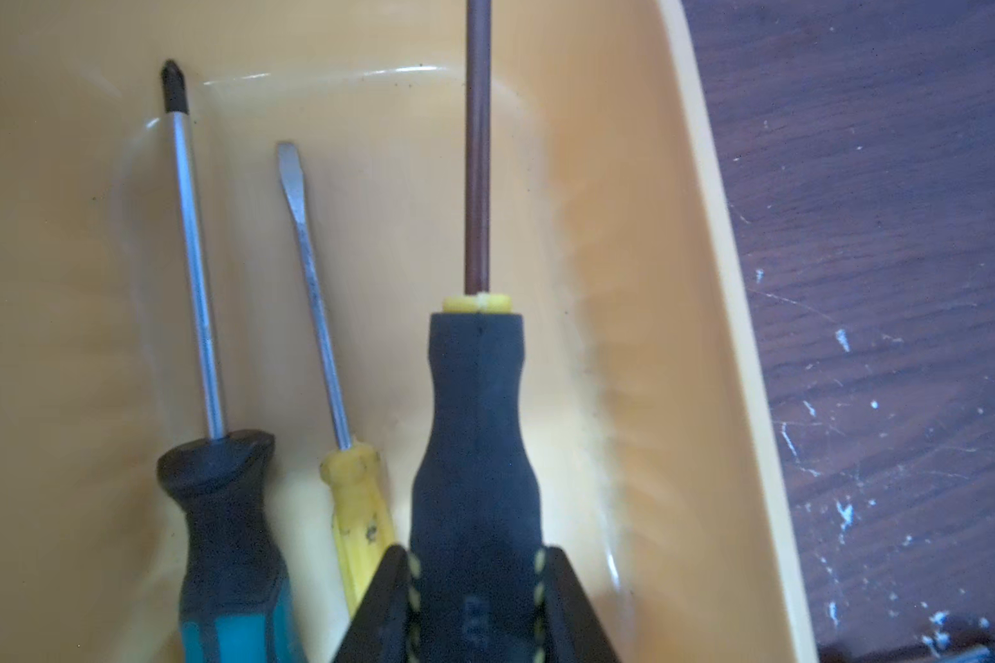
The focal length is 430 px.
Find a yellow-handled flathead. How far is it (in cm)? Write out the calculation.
Pixel: (362, 524)
Endpoints: (333, 532), (392, 521)
Apparent span = sqrt((392 - 333)^2 + (532 - 521)^2) = 60 px
Actual span: about 1.7 cm
Distance = focal length * actual span / apparent span = 430 * 1.7 / 60 = 12.2 cm
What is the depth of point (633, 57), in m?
0.106
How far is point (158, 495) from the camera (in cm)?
12.8
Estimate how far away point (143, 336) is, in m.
0.131
